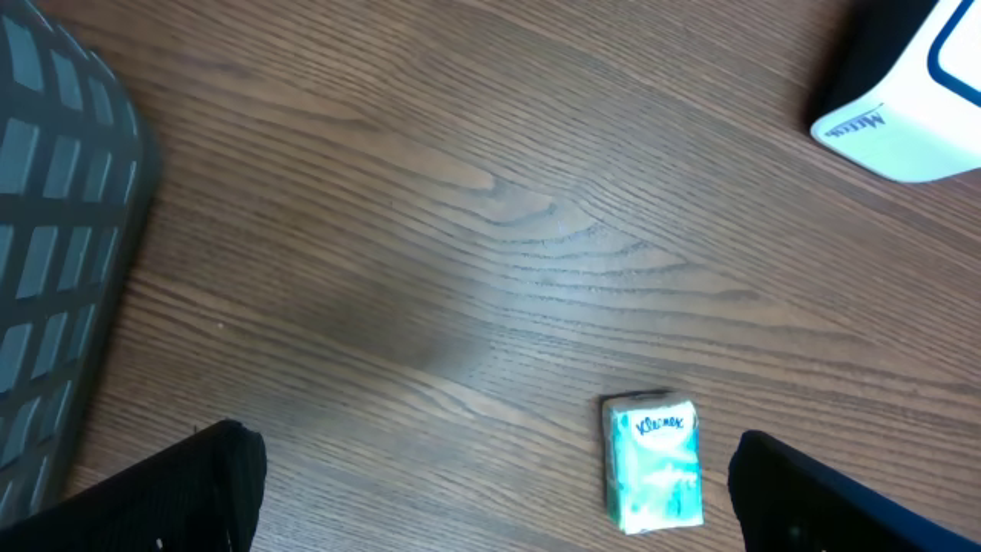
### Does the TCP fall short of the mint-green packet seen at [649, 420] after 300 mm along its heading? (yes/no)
No

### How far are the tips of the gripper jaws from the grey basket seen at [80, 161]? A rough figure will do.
194 mm

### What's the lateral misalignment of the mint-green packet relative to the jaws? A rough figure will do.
90 mm to the right

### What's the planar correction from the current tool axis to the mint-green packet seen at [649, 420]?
90 mm to the right, then 127 mm down

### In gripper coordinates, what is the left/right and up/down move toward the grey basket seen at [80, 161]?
154 mm to the left, then 30 mm up

